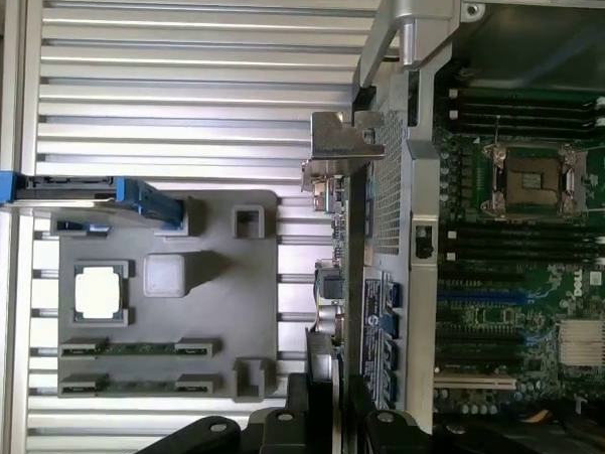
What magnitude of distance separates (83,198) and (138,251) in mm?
155

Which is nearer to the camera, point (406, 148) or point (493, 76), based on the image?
point (406, 148)

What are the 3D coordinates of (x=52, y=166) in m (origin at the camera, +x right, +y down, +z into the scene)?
(-0.257, -0.062, 0.404)

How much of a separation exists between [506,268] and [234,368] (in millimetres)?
282

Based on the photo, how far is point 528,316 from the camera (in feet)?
1.275

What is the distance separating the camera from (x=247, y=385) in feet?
1.217

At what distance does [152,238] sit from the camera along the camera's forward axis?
1.301ft

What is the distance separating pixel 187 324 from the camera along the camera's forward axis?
1.293 ft

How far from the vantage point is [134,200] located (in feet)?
0.822

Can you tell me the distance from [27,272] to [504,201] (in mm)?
484

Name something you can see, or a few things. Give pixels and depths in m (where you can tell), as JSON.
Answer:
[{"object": "motherboard", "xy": [520, 294], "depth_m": 0.389}, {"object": "slatted metal table", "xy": [179, 82], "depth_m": 0.412}, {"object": "gpu", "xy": [331, 284]}]

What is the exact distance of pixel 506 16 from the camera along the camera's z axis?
267 mm

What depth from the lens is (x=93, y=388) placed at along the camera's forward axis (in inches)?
14.36

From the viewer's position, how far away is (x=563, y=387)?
386 mm

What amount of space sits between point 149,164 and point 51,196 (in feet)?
0.546

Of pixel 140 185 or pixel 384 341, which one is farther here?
pixel 384 341

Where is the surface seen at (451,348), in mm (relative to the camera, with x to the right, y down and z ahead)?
(146, 119, 384)

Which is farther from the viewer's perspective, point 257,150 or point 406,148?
point 257,150
